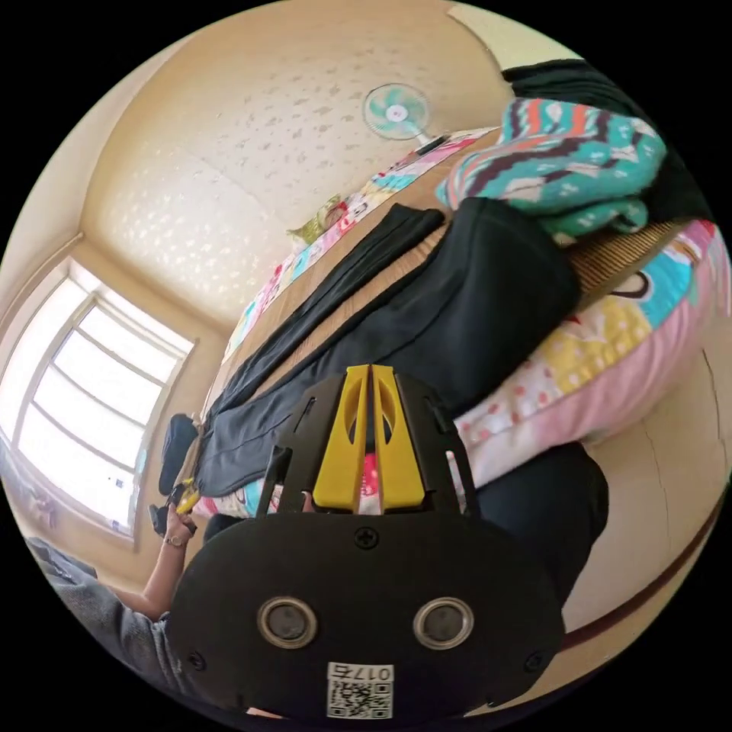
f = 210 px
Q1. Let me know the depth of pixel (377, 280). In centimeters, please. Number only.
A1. 47.3

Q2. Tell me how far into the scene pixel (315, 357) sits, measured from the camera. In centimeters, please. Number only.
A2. 43.7

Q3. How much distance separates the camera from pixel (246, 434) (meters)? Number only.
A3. 0.488

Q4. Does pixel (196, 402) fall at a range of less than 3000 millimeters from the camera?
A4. Yes

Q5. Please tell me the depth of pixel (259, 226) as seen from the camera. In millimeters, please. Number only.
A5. 1504

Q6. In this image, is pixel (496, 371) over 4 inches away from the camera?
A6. Yes

